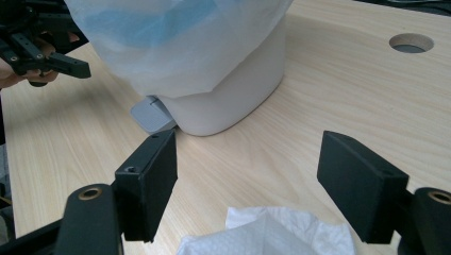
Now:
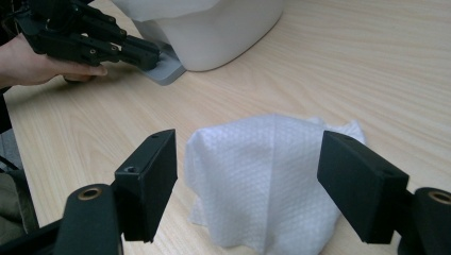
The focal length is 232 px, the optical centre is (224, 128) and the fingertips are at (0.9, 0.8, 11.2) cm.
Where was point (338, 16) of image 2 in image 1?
[338, 88]
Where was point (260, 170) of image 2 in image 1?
out of view
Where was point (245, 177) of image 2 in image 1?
out of view
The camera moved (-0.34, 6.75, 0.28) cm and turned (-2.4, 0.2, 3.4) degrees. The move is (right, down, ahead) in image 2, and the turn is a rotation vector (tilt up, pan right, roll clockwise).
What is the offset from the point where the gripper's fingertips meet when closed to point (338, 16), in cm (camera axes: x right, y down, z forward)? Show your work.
Match in image 1: (338, 88)
Lens distortion: small
Without the rotation = (338, 88) rotated by (2.4, -0.2, -3.4) degrees = (335, 71)
Disparity in y = 71 - 16 = 55 px
Pixels from centre = 71 - 128 = -57 px
Depth = (focal length · move down - pixels from centre · move ahead) / disparity = (232 · 6.75 - (-57) · 0.28) / 55 = (1566 - (-15.96)) / 55 = 1581.96 / 55 = 28.8 cm
Right of the camera ≈ 14.4 cm
Down from the camera ≈ -14.1 cm
Offset = (right, down, depth) - fingertips = (14.4, -14.1, 28.8) - (0.9, 0.8, 11.2) = (13.5, -14.9, 17.6) cm
Between the fingers? no
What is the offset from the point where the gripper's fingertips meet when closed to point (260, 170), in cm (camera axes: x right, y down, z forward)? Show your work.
Match in image 1: out of view, so can't triangulate
Depth by eye ≈ 14.1 cm
Right of the camera = (x - centre x) · depth / focal length = (260 - 224) · 14.1 / 232 = 2.2 cm
Down from the camera = (y - centre y) · depth / focal length = (170 - 128) · 14.1 / 232 = 2.6 cm
Offset = (right, down, depth) - fingertips = (2.2, 2.6, 14.1) - (0.9, 0.8, 11.2) = (1.3, 1.8, 2.9) cm
Between the fingers? no
